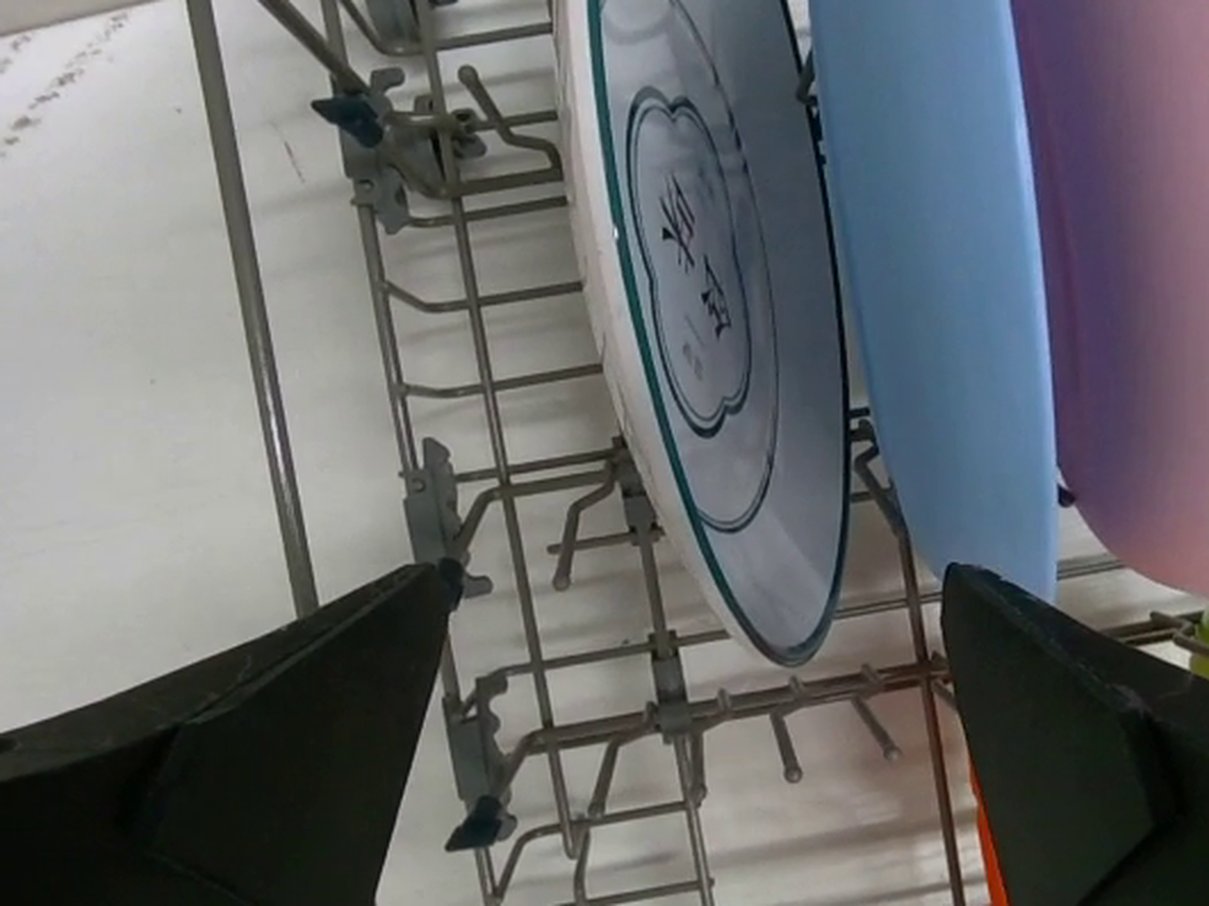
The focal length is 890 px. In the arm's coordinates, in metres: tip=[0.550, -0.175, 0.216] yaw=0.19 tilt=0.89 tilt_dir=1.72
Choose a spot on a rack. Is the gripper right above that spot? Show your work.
Rack: at (445, 167)
Spot straight below the gripper: (686, 583)
Error right in the picture ~ -0.082 m
Error up in the picture ~ 0.128 m
Picture right, in the arm's axes = (cos(yaw), sin(yaw)) = (cos(0.19), sin(0.19)) = (0.982, 0.189)
Picture up, in the arm's axes = (-sin(yaw), cos(yaw)) = (-0.189, 0.982)
Move = error right * picture right + error up * picture up = -0.082 * (0.982, 0.189) + 0.128 * (-0.189, 0.982) = (-0.105, 0.110) m
New position = tip + move = (0.550, -0.175) + (-0.105, 0.110) = (0.445, -0.065) m
Length of the move = sqrt((-0.105)**2 + 0.110**2) = 0.152 m
Lined up (within 0.02 m)? 0.152 >= 0.02, so no
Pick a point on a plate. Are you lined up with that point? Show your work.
Plate: at (930, 171)
Spot straight below the gripper: (686, 583)
Error right in the picture ~ 0.036 m
Error up in the picture ~ 0.060 m
Picture right, in the arm's axes = (cos(yaw), sin(yaw)) = (cos(0.19), sin(0.19)) = (0.982, 0.189)
Picture up, in the arm's axes = (-sin(yaw), cos(yaw)) = (-0.189, 0.982)
Move = error right * picture right + error up * picture up = 0.036 * (0.982, 0.189) + 0.060 * (-0.189, 0.982) = (0.024, 0.066) m
New position = tip + move = (0.550, -0.175) + (0.024, 0.066) = (0.574, -0.109) m
Length of the move = sqrt(0.024**2 + 0.066**2) = 0.070 m
Lined up (within 0.02 m)? 0.070 >= 0.02, so no
